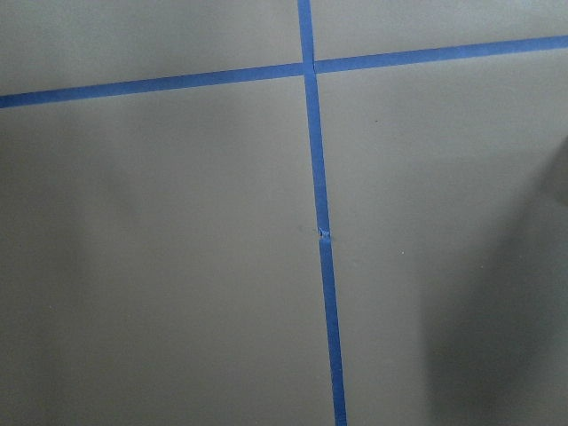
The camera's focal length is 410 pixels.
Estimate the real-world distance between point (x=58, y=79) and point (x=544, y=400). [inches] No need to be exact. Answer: approx. 19 inches
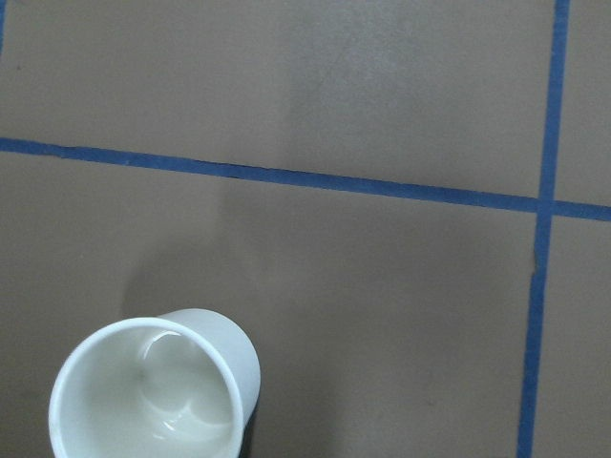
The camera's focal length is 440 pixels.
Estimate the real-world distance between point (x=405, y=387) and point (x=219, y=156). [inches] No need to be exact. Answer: approx. 8 inches
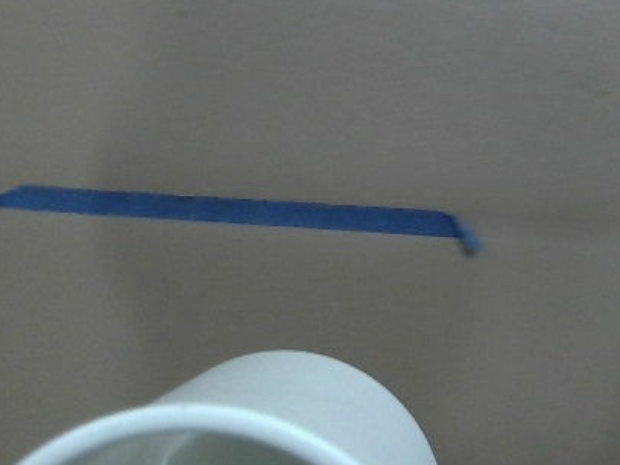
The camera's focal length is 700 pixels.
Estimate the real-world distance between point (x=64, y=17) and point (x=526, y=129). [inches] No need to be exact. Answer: approx. 7 inches
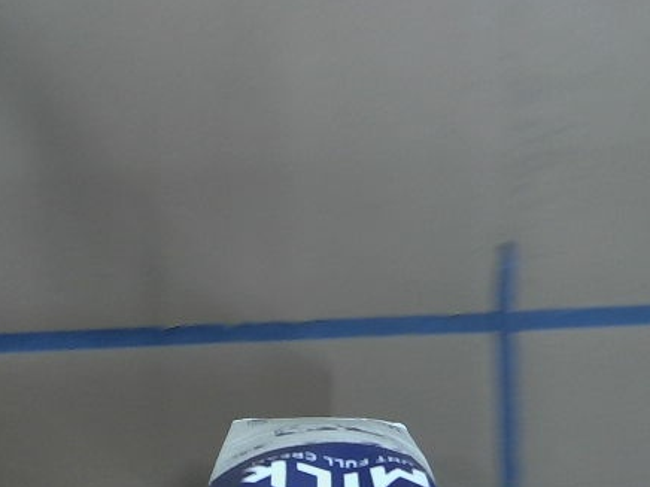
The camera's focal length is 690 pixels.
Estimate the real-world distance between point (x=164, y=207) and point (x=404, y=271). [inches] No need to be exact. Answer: approx. 5 inches
